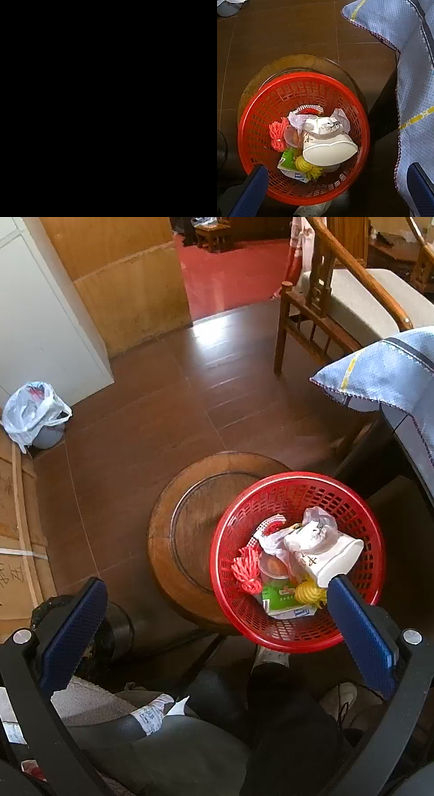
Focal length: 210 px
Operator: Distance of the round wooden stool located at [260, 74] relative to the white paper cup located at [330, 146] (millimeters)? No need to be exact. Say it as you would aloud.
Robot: three hundred thirty-three millimetres
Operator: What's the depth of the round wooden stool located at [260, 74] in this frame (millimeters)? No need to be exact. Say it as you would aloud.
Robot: five hundred forty-six millimetres
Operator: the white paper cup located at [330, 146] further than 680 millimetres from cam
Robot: no
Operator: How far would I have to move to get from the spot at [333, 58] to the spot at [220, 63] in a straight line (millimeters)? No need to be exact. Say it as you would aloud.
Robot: six hundred nineteen millimetres
